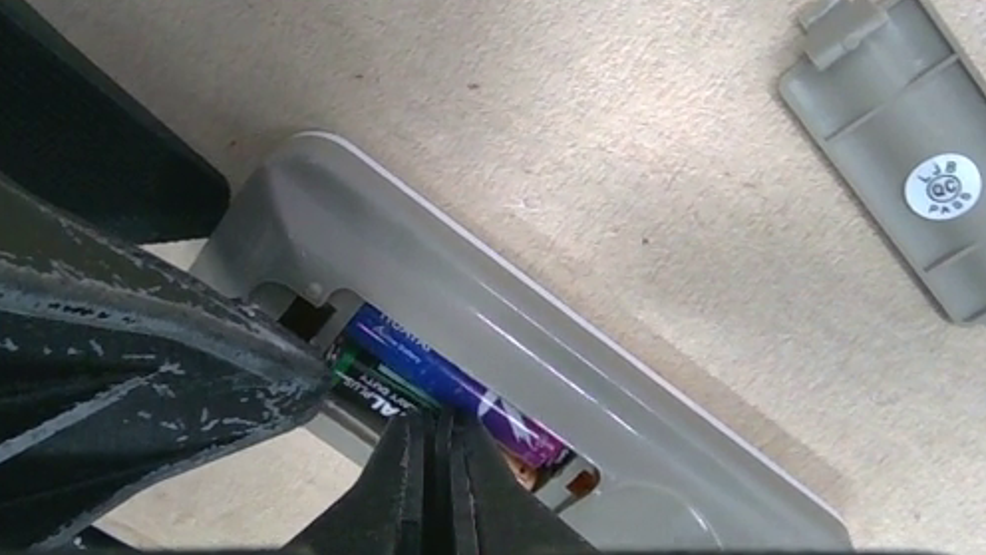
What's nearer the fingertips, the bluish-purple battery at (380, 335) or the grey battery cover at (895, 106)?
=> the bluish-purple battery
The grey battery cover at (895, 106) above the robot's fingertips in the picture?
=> yes
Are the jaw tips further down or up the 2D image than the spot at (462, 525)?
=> up
